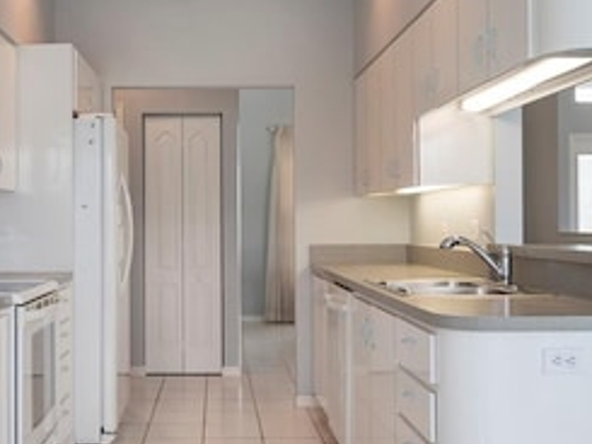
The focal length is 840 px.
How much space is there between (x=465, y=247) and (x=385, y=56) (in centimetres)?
135

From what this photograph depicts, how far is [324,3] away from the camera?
566 centimetres

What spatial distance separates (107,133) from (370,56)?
168 centimetres

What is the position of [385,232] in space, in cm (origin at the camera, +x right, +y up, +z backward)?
(57, -7, -562)

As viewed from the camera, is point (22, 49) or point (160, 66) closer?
point (22, 49)

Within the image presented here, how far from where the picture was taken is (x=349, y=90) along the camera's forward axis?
224 inches

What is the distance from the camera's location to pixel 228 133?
6635 millimetres

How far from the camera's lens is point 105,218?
439 centimetres

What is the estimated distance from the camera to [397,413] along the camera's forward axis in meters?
2.88

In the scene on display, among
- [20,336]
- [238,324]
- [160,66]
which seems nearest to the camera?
[20,336]

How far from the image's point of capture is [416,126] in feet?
13.0

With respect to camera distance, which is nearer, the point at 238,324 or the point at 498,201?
the point at 498,201

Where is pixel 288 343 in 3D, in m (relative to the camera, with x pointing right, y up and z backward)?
(-0.09, -1.22, -8.43)

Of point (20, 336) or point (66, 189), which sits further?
point (66, 189)

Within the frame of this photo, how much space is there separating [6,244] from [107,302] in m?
0.62

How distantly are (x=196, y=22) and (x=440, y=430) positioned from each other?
3831mm

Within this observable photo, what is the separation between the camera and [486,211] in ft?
12.9

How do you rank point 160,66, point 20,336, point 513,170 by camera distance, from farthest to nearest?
1. point 160,66
2. point 513,170
3. point 20,336

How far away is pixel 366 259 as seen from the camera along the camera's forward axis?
559 cm

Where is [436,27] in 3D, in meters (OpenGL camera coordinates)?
(0.58, 0.82, -3.61)

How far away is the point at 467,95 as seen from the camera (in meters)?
3.32

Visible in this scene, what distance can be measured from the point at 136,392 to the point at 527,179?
123 inches

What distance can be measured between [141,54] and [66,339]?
7.55 ft
